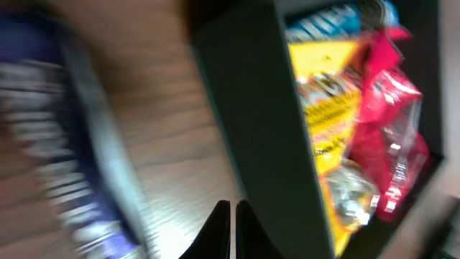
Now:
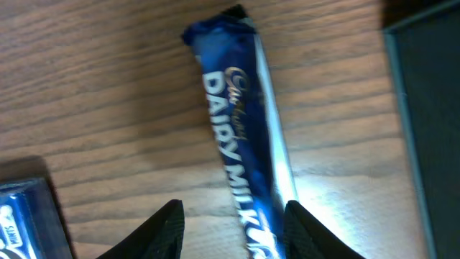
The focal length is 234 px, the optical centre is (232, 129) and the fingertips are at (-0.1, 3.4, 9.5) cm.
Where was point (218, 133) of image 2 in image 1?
[38, 130]
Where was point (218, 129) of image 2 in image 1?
[37, 127]
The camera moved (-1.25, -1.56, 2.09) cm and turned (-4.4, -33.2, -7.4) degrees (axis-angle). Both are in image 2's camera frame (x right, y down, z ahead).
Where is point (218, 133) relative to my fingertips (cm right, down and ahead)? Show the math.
Same point in image 1: (38, 130)
Lens distortion: small
Corrected for the turn = (38, 130) rotated by (4.4, 33.2, 7.4) degrees = (207, 102)
Disparity in y = 102 - 133 = -31 px
Pixels from centre = 102 - 129 = -27 px
Depth = (focal length * move down - pixels from centre * move ahead) / disparity = (234 * (-1.56) - (-27) * 2.09) / (-31) = (-365.04 - (-56.43)) / (-31) = -308.61 / (-31) = 10.0 cm
Right of the camera = (x - centre x) * depth / focal length = (218 - 232) * 10.0 / 234 = -0.6 cm
Down from the camera = (y - centre y) * depth / focal length = (133 - 129) * 10.0 / 234 = 0.2 cm
Offset = (right, down, depth) - fingertips = (-0.6, 0.2, 10.0) - (-0.1, 3.4, 9.5) = (-0.5, -3.2, 0.5) cm
If I closed now, would that point be between the fingertips? no
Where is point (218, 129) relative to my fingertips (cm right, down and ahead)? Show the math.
Same point in image 1: (37, 127)
Lens distortion: small
Corrected for the turn = (37, 127) rotated by (4.4, 33.2, 7.4) degrees = (207, 99)
Disparity in y = 99 - 129 = -30 px
Pixels from centre = 99 - 129 = -30 px
Depth = (focal length * move down - pixels from centre * move ahead) / disparity = (234 * (-1.56) - (-30) * 2.09) / (-30) = (-365.04 - (-62.7)) / (-30) = -302.34 / (-30) = 10.1 cm
Right of the camera = (x - centre x) * depth / focal length = (218 - 232) * 10.1 / 234 = -0.6 cm
Down from the camera = (y - centre y) * depth / focal length = (129 - 129) * 10.1 / 234 = 0.0 cm
Offset = (right, down, depth) - fingertips = (-0.6, 0.0, 10.1) - (-0.1, 3.4, 9.5) = (-0.5, -3.4, 0.6) cm
If I closed now, would that point be between the fingertips? no
